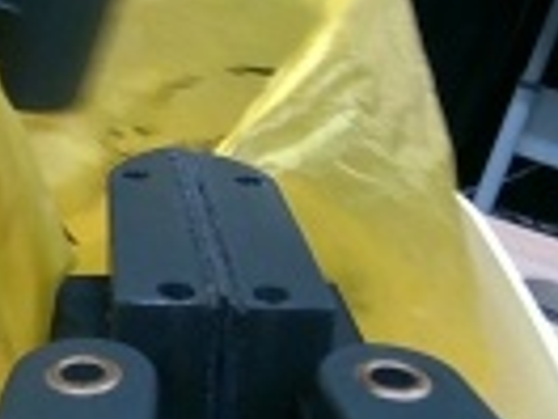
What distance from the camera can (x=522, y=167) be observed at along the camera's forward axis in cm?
205.5

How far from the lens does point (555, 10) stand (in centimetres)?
175.0

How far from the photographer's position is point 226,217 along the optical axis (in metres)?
0.107

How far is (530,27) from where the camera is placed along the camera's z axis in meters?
1.952

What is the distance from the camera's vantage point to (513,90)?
2.007m

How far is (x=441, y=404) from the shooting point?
73mm
